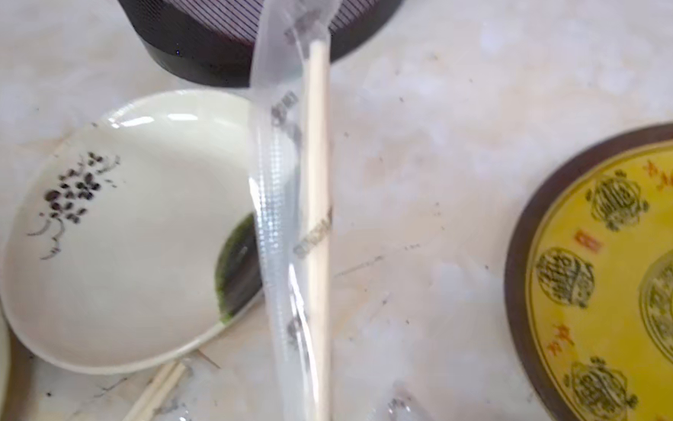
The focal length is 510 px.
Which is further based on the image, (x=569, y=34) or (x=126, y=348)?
(x=569, y=34)

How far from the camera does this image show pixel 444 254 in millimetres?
232

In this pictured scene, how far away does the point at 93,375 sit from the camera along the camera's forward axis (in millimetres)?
219

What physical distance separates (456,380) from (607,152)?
117 millimetres

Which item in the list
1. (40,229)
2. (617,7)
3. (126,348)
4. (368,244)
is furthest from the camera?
(617,7)

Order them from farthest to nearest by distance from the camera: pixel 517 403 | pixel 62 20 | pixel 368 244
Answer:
pixel 62 20, pixel 368 244, pixel 517 403

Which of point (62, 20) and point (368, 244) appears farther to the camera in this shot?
point (62, 20)

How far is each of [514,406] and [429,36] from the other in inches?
8.10

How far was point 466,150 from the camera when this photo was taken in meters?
0.265

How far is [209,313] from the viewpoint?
22.2 centimetres

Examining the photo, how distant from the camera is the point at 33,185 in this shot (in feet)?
0.892

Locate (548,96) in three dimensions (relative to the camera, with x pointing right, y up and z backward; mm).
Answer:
(107, 52, -277)

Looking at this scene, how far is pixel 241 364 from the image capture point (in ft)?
0.698

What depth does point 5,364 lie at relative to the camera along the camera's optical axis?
21.0cm

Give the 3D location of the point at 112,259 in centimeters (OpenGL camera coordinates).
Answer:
(-11.4, -2.4, -25.2)

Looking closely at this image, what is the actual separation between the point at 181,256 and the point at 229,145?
63 mm

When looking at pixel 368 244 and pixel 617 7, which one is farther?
pixel 617 7

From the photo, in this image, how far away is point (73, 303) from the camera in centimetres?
23.7

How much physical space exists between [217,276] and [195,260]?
0.055ft

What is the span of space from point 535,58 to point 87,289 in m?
0.259

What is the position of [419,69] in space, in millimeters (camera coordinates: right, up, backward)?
(46, 72, -302)

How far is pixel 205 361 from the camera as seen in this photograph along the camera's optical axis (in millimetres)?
216

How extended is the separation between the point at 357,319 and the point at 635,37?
0.207m
